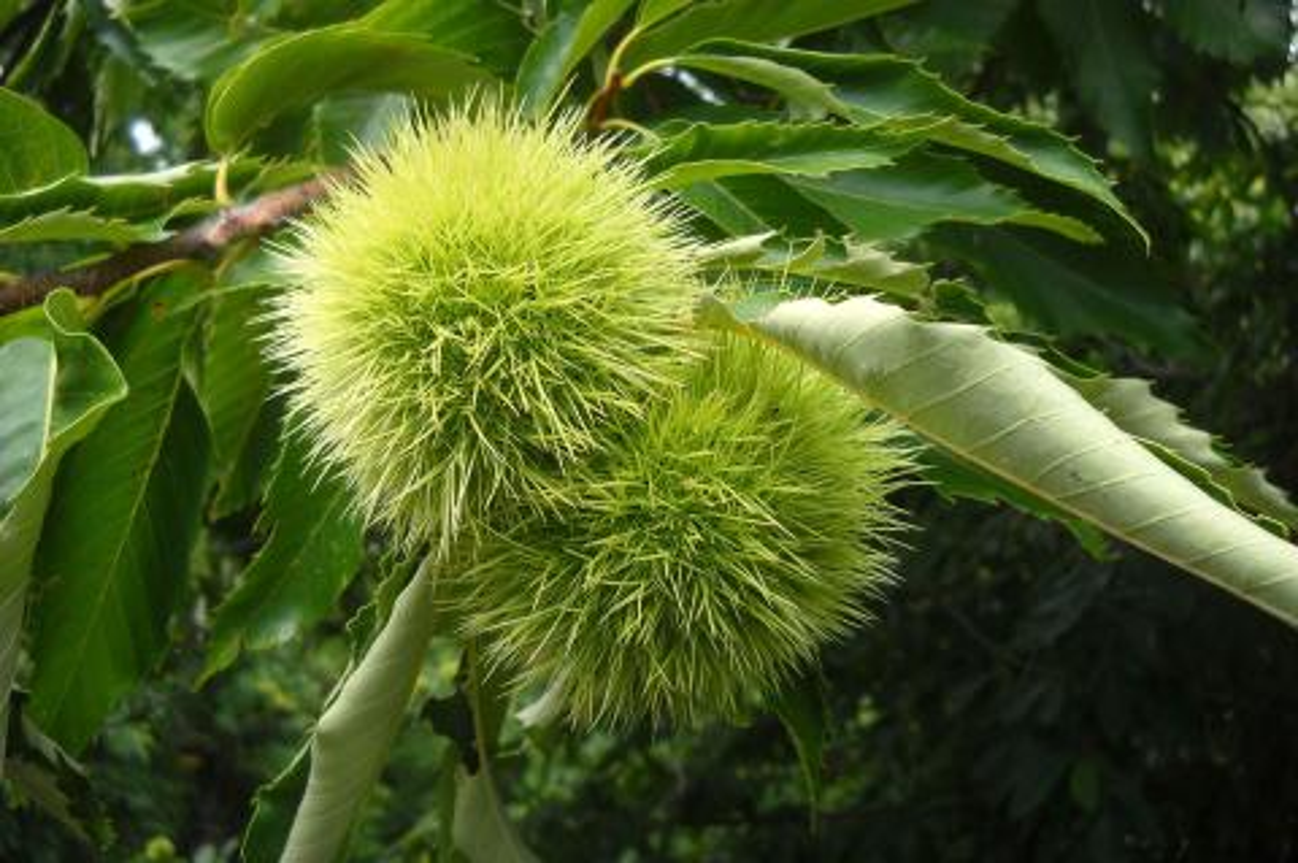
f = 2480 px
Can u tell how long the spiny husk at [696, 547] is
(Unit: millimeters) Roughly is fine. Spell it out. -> seventy-four millimetres
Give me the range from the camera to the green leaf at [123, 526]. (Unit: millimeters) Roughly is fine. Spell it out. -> five hundred nineteen millimetres
